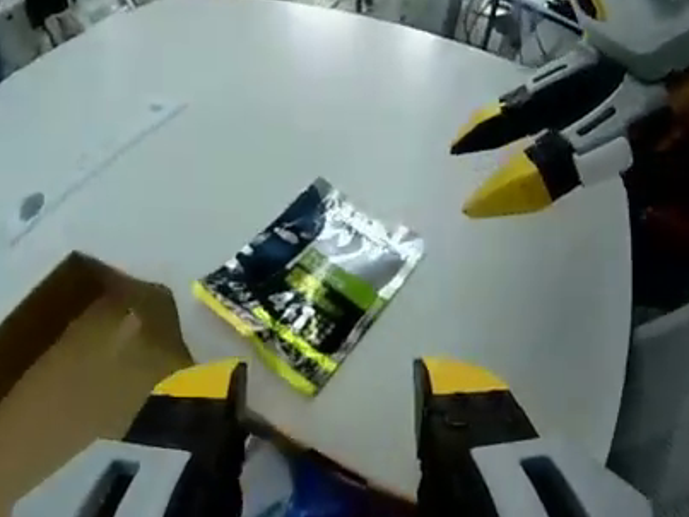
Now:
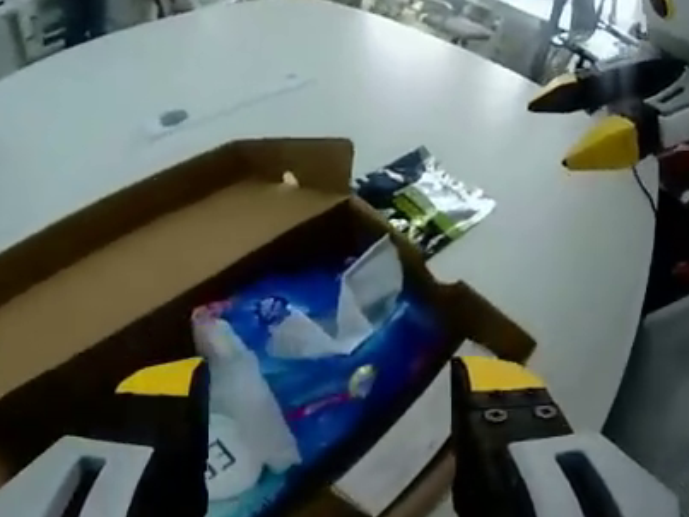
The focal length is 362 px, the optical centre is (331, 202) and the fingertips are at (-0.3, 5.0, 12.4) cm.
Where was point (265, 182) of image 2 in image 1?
[116, 310]
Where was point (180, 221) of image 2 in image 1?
[45, 373]
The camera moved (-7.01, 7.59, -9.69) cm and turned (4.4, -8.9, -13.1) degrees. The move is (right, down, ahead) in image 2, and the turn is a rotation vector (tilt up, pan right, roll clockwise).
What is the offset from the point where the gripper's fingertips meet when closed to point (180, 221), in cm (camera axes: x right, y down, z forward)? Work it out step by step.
Match in image 1: (45, 373)
Lens distortion: too large to triangulate
Depth ~ 29.7 cm
Right of the camera ~ -13.2 cm
Down from the camera ~ 1.7 cm
From the fingertips = (right, down, depth) - fingertips = (-13.2, 1.7, 29.7) - (-0.3, 5.0, 12.4) = (-12.9, -3.3, 17.3) cm
Between the fingers? no
